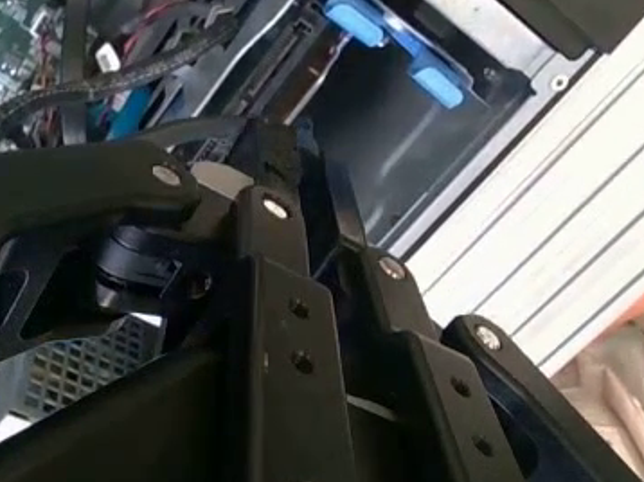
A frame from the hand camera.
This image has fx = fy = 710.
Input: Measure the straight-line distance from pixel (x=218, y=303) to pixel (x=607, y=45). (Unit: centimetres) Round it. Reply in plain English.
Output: approx 14 cm
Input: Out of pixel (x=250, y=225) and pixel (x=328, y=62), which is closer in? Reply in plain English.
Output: I'd say pixel (x=250, y=225).
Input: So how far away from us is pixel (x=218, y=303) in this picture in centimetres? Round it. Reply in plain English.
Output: Close to 10 cm.
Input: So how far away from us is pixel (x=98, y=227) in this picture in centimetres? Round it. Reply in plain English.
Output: Its depth is about 10 cm.
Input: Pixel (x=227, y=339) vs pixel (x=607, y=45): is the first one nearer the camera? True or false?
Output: True
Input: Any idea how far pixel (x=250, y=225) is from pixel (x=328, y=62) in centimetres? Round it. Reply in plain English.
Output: Just about 10 cm.
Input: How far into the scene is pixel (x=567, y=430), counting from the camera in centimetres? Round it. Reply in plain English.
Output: 11 cm.
